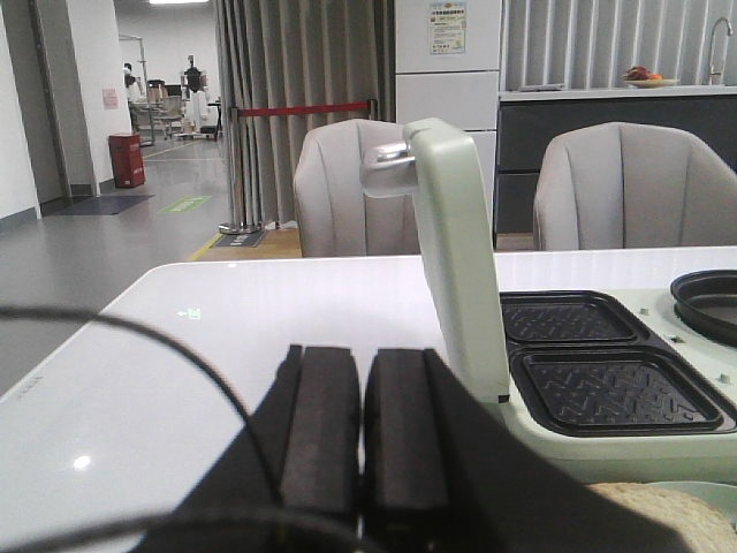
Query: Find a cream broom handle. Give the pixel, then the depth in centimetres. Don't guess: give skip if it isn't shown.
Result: skip
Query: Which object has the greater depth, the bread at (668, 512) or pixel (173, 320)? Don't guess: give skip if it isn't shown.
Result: That's pixel (173, 320).
